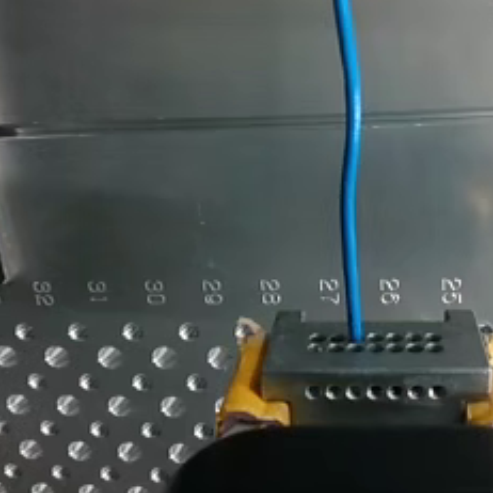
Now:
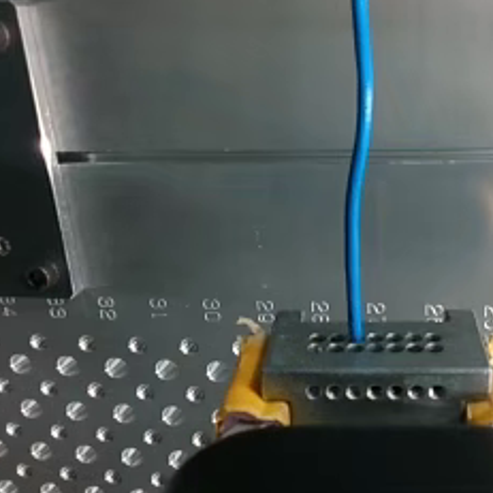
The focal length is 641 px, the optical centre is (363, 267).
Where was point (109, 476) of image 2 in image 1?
[57, 472]
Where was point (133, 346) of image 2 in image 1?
[73, 333]
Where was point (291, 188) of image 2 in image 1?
[234, 159]
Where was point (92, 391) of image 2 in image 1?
[33, 383]
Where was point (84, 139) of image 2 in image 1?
[9, 111]
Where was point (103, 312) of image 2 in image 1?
[39, 298]
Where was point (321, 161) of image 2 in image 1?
[264, 128]
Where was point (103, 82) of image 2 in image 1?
[26, 47]
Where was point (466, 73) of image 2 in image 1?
[414, 29]
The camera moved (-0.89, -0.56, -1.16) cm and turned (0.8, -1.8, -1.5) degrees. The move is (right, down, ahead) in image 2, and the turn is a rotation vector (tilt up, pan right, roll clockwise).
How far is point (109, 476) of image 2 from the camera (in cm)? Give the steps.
Match in image 1: (57, 472)
Lens distortion: small
Without the rotation = (57, 472) rotated by (-0.8, 1.8, 1.5) degrees = (75, 471)
Parallax in x = 75 − 109 = -34 px
Pixels from centre = 75 − 363 = -288 px
Depth = (focal length × move right − pixels from centre × move ahead) ÷ parallax = (641 × (-0.89) − (-288) × (-1.16)) ÷ (-34) = (-570.49 − 334.08) ÷ (-34) = -904.57 ÷ (-34) = 26.6 cm
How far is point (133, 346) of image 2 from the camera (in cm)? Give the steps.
Match in image 1: (73, 333)
Lens distortion: small
Without the rotation = (73, 333) rotated by (-0.8, 1.8, 1.5) degrees = (95, 334)
Parallax in x = 95 − 133 = -38 px
Pixels from centre = 95 − 363 = -268 px
Depth = (focal length × move right − pixels from centre × move ahead) ÷ parallax = (641 × (-0.89) − (-268) × (-1.16)) ÷ (-38) = (-570.49 − 310.88) ÷ (-38) = -881.37 ÷ (-38) = 23.2 cm
